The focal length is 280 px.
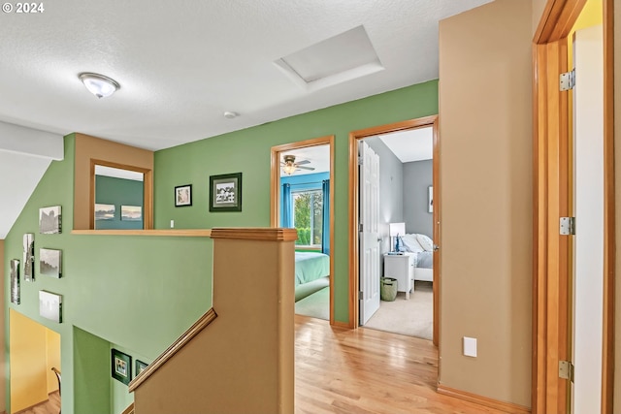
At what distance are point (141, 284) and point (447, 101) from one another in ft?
9.11

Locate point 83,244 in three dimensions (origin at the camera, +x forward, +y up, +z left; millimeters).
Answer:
(3395, -451, 2700)

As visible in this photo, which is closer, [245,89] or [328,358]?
[328,358]

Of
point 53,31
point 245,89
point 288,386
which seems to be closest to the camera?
point 288,386

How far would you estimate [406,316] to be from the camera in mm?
3381

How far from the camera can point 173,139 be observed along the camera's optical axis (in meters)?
4.43

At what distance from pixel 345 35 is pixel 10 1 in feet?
6.77

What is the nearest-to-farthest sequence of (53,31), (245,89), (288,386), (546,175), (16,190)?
(288,386) → (546,175) → (53,31) → (245,89) → (16,190)

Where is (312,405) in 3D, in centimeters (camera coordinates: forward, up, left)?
(170, -119, -1)

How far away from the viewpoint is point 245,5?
1689 millimetres

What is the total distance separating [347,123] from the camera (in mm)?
3072

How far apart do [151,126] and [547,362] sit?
14.9 feet

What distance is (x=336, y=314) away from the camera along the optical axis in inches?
120

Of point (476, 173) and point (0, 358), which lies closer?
point (476, 173)

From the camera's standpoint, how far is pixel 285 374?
3.20 feet

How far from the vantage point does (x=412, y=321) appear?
319 cm

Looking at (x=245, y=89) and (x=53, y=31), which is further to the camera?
(x=245, y=89)

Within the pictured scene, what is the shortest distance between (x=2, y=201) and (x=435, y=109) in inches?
245

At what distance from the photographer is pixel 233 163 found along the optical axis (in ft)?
13.3

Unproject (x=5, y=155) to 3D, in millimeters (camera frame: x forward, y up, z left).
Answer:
(3764, 680, 4033)

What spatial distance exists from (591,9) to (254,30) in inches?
72.0

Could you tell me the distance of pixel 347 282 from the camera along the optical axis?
2.98 metres

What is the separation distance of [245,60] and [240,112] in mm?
1158
